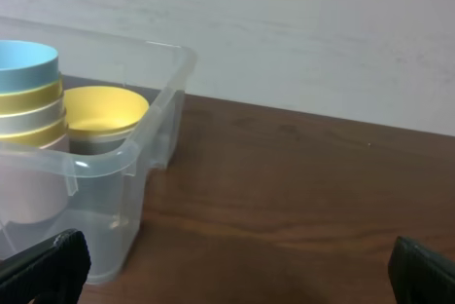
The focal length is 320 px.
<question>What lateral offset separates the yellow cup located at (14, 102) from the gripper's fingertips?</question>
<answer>Left by 15.3 centimetres</answer>
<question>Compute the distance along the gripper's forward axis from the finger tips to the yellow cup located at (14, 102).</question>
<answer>About 13.6 centimetres</answer>
